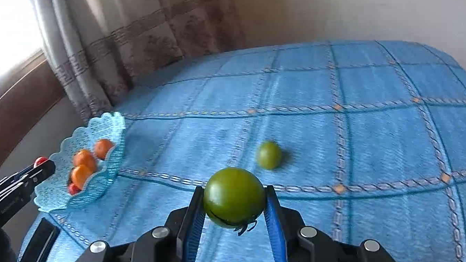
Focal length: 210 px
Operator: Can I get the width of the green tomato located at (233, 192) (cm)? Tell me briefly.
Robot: 3.2 centimeters, roughly.
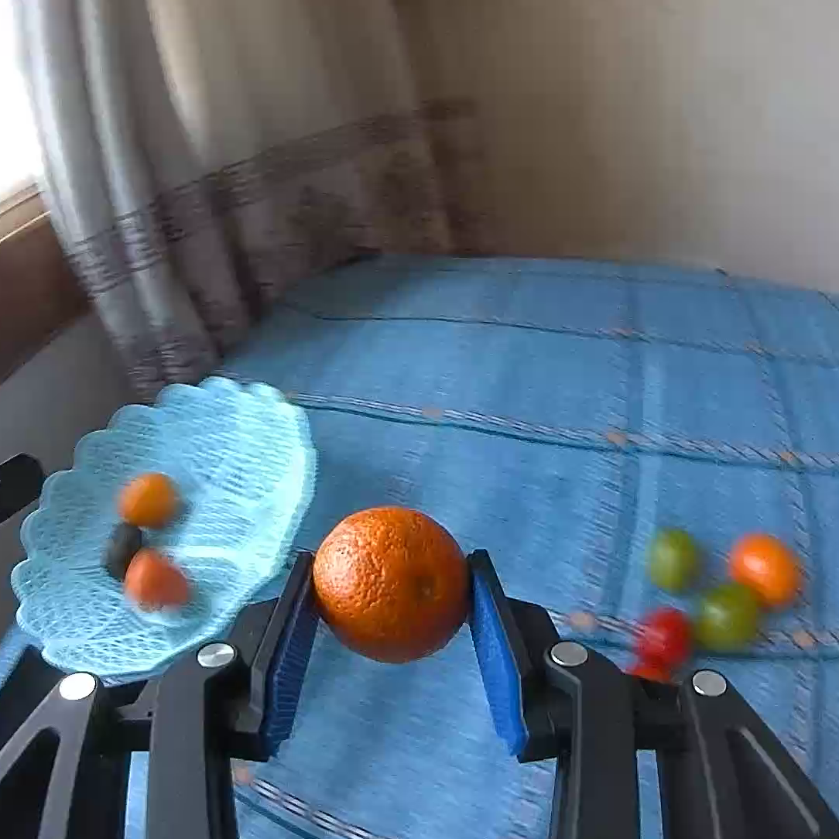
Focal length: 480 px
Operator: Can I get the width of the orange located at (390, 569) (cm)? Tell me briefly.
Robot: 3.5 centimeters, roughly.
